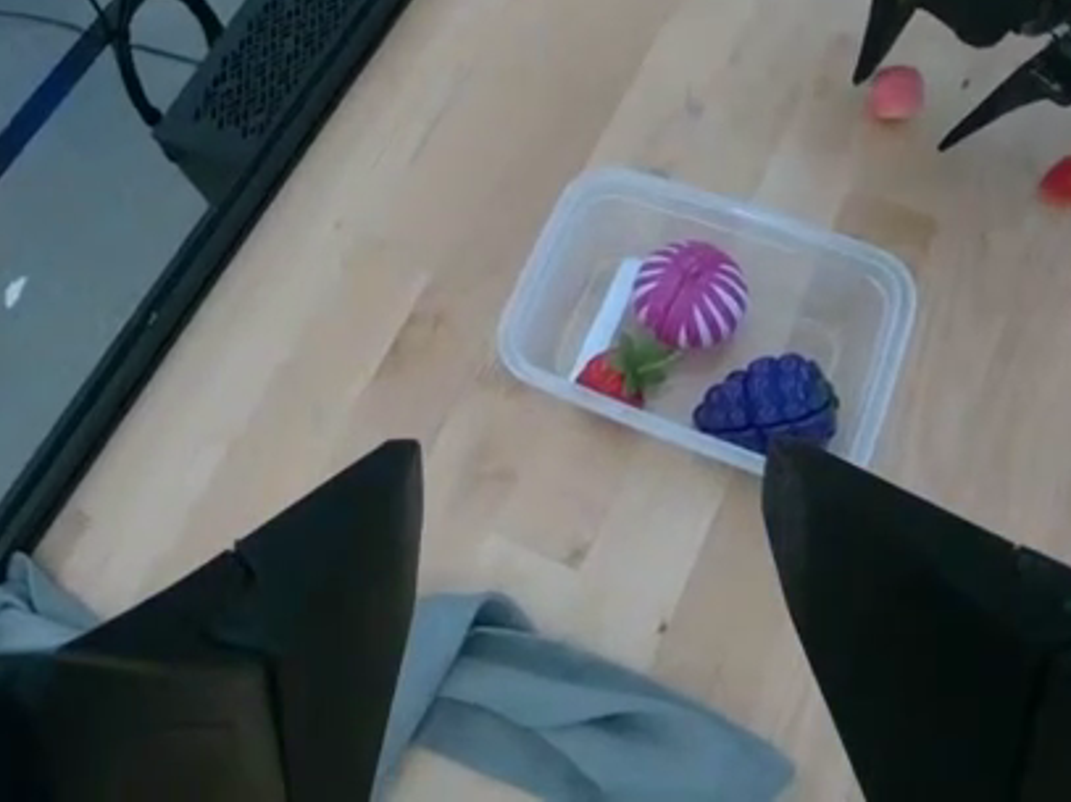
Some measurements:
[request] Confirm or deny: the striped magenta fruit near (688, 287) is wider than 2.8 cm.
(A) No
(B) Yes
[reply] (B)
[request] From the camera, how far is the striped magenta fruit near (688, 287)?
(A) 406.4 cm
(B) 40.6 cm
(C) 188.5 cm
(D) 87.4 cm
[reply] (B)
